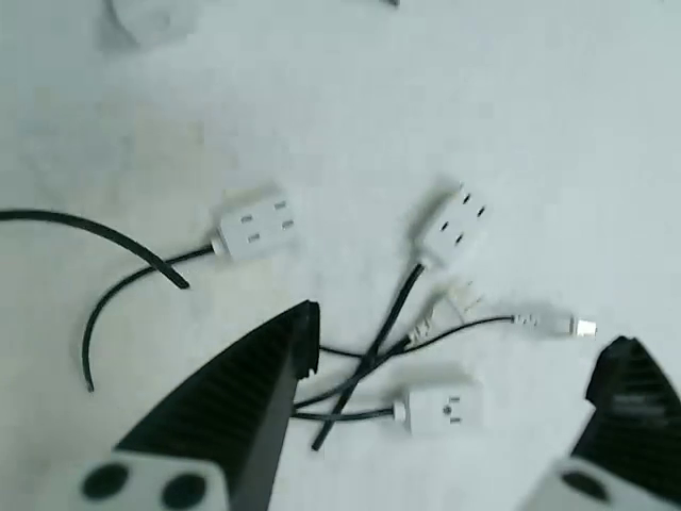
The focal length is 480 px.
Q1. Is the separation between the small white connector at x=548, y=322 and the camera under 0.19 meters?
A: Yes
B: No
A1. B

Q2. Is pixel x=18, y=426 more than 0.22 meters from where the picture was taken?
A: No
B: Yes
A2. B

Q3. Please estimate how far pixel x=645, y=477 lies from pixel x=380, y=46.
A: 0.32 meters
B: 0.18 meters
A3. A

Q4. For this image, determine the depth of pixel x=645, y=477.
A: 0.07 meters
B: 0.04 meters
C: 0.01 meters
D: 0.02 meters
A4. A

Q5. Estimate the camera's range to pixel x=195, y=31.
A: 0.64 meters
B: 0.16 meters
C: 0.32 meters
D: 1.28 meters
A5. C

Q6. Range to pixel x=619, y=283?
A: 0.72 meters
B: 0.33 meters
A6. B

